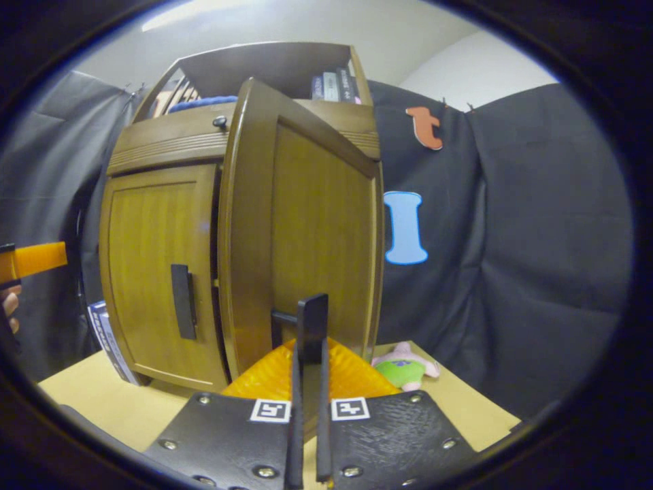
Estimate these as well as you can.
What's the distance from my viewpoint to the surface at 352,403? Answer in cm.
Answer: Around 6.4 centimeters
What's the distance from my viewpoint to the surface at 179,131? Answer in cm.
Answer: Around 28.7 centimeters
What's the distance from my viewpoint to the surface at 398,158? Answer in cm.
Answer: Around 80.4 centimeters
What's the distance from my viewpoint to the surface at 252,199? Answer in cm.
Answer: Around 15.4 centimeters
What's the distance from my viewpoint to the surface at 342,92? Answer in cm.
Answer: Around 44.7 centimeters
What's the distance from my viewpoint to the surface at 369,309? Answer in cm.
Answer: Around 36.6 centimeters
